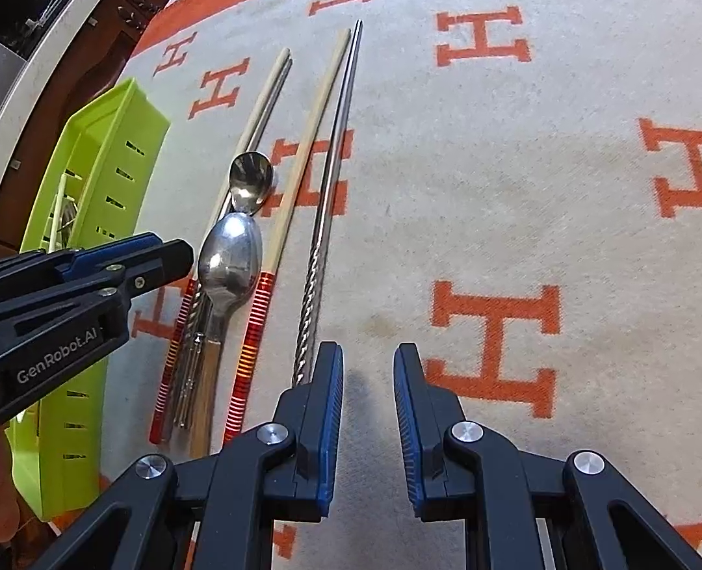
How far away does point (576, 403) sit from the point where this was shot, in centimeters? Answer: 11.4 centimeters
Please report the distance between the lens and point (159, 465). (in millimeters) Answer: 72 millimeters
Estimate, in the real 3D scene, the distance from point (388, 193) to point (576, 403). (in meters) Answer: 0.110 meters
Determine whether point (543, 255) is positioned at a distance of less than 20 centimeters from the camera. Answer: Yes
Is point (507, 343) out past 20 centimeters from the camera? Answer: No
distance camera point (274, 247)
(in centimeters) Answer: 17.9 centimeters
